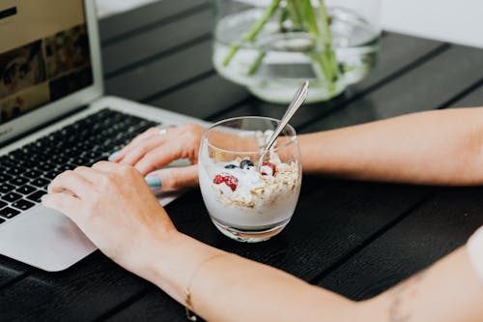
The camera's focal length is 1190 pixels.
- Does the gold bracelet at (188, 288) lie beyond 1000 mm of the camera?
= no
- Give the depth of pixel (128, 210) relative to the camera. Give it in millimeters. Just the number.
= 891
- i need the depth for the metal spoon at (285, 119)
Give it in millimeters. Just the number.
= 926
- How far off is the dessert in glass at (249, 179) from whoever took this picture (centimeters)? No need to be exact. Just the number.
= 89
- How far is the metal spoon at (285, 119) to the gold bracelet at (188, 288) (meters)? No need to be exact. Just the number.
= 0.17
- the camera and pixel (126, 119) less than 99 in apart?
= yes
